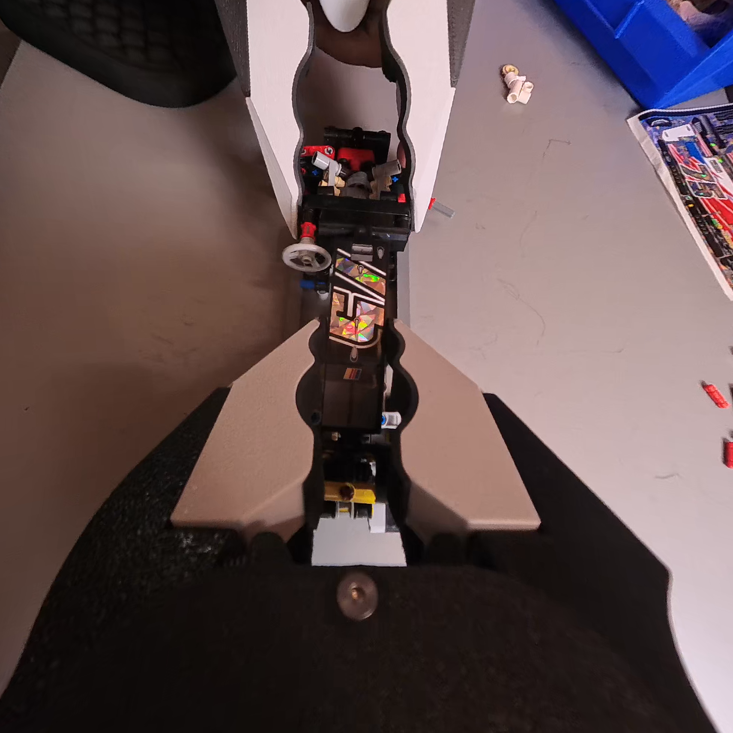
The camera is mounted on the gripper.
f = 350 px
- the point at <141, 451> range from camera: 18.0 cm
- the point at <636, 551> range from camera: 6.1 cm
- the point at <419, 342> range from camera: 11.4 cm
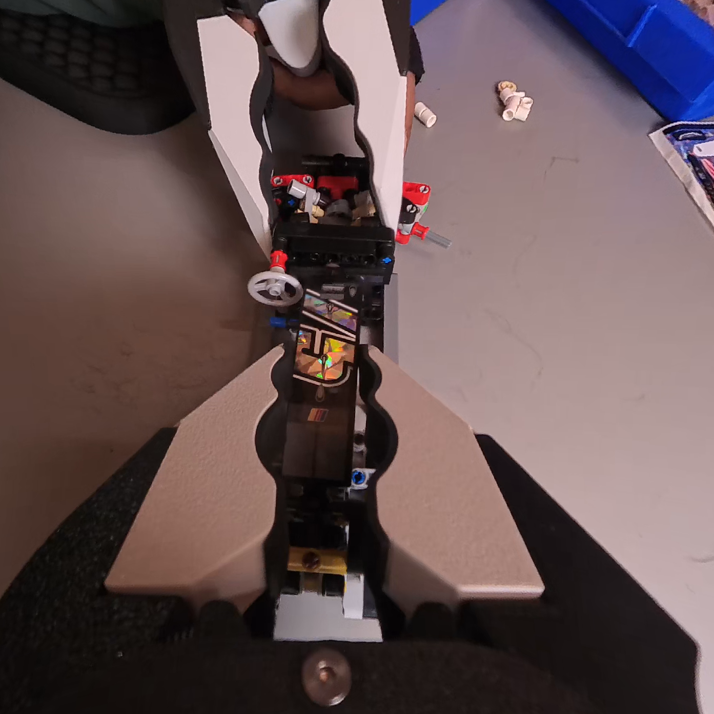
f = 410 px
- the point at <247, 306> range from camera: 22.8 cm
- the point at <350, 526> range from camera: 13.8 cm
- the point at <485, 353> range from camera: 22.6 cm
